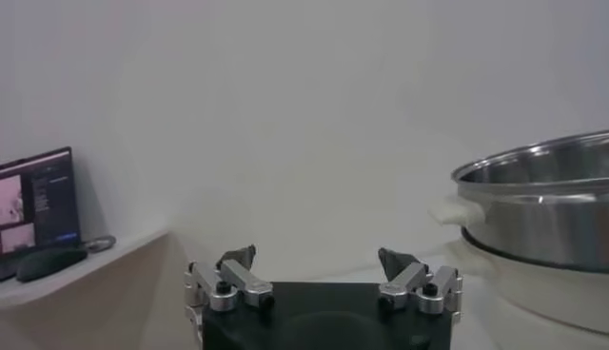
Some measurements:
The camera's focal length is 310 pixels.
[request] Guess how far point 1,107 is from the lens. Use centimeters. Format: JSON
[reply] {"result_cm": 80.1}
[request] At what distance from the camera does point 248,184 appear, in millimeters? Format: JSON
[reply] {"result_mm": 737}
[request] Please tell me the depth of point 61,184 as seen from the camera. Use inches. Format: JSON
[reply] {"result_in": 30.5}
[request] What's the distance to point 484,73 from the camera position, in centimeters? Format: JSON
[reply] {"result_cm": 63.4}
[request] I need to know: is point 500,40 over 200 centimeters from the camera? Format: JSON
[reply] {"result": false}
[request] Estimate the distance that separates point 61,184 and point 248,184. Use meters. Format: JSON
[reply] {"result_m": 0.480}
